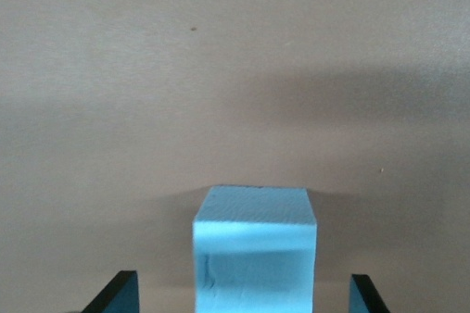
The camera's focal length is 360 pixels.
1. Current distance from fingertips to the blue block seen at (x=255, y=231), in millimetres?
approx. 31 millimetres
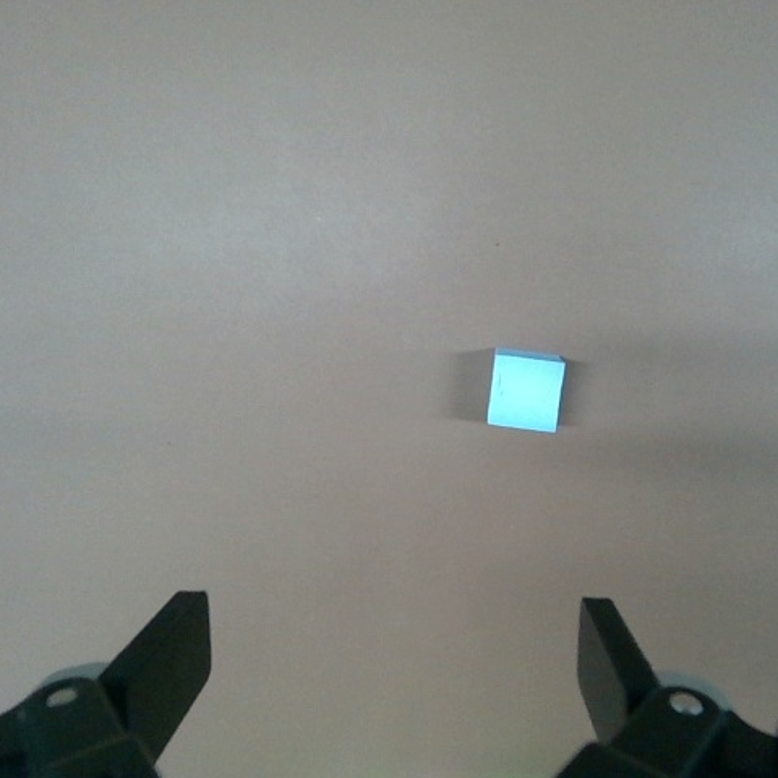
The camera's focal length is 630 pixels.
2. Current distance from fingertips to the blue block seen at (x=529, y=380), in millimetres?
approx. 384 millimetres
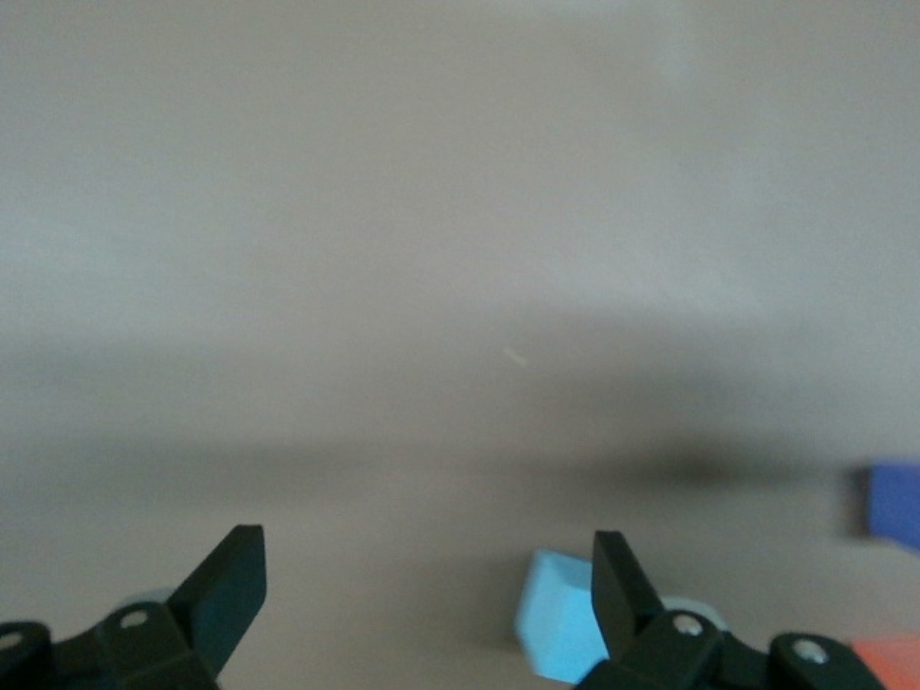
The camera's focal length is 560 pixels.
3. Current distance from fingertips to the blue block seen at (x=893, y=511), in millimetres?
approx. 396 millimetres
